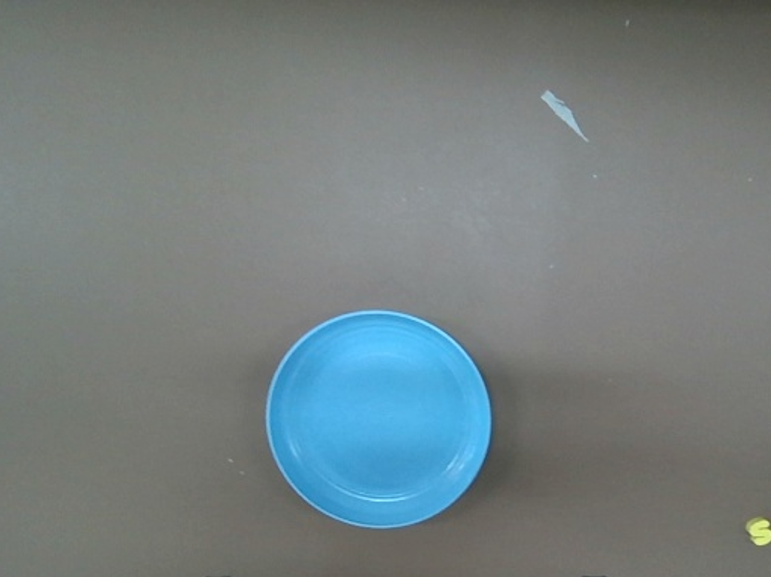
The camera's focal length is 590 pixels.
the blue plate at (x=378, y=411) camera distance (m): 0.534
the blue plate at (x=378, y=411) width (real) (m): 0.198
